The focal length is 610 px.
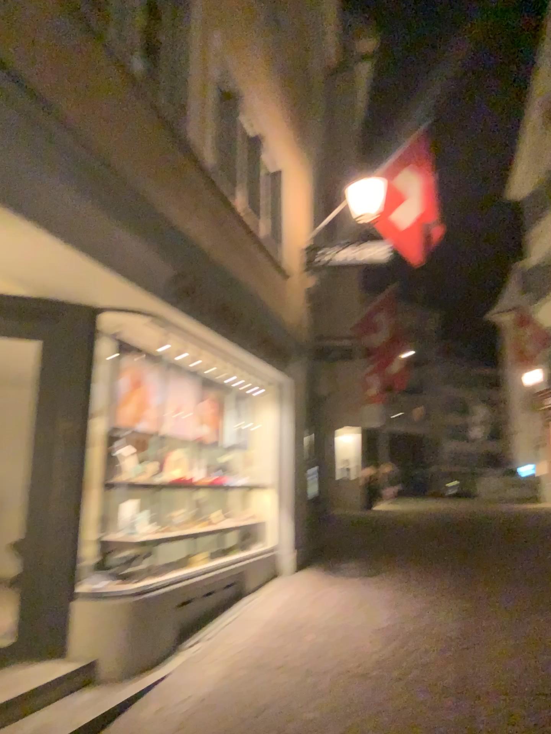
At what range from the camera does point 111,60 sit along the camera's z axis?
425 centimetres

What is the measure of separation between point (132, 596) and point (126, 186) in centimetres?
283

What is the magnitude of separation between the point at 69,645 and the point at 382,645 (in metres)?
2.27

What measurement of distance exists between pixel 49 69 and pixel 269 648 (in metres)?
4.12

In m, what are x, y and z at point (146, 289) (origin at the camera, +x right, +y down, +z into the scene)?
(-0.91, -0.49, 4.34)

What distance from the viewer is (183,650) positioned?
4543mm

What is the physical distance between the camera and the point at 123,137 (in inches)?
163

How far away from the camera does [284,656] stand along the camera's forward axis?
14.4 ft

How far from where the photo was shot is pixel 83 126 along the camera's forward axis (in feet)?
12.0

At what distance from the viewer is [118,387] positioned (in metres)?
4.87

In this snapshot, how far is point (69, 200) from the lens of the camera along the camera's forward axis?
3.47 m

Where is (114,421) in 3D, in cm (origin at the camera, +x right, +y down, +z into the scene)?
(-125, 49, 480)

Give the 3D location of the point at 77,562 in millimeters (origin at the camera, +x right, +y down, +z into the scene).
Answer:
(-1304, 1345, 4055)

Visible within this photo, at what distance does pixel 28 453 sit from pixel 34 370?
1.83 ft

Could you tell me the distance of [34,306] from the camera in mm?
4188

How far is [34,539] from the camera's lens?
3.96 meters
